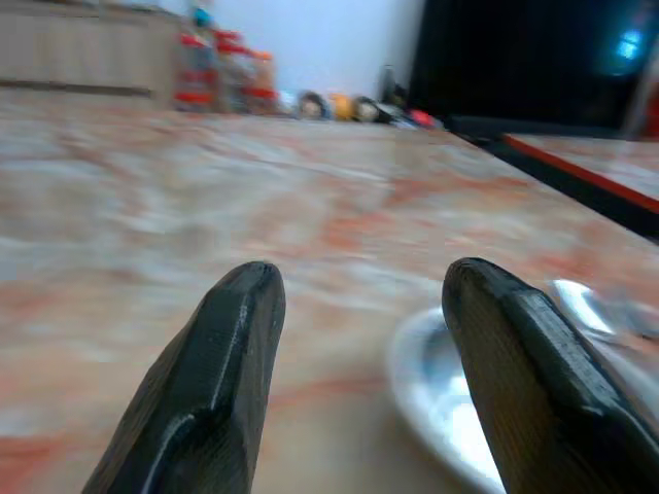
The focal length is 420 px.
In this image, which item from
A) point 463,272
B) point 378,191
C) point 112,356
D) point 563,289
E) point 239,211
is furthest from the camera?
point 378,191

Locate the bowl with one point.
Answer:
[453,401]

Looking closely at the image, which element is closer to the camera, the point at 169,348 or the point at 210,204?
the point at 169,348

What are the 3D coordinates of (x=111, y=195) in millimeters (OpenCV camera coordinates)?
(-215, -51, 401)

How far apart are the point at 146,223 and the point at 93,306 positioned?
11.6cm

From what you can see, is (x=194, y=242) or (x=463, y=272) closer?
(x=463, y=272)

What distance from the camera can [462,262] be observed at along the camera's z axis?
0.10 m

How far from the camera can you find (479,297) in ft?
0.27

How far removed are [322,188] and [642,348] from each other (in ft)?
1.12

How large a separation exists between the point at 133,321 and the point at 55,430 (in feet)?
0.25

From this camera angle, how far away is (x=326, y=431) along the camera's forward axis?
18.7cm

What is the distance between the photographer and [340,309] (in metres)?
0.28

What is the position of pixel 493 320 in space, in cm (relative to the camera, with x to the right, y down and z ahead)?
(2.9, 1.3, 7.5)

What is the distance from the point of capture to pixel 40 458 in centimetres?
16.7

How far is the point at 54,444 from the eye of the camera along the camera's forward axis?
173mm

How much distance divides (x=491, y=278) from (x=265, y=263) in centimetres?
4.9

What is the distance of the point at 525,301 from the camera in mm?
73

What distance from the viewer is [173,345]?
6.6 cm
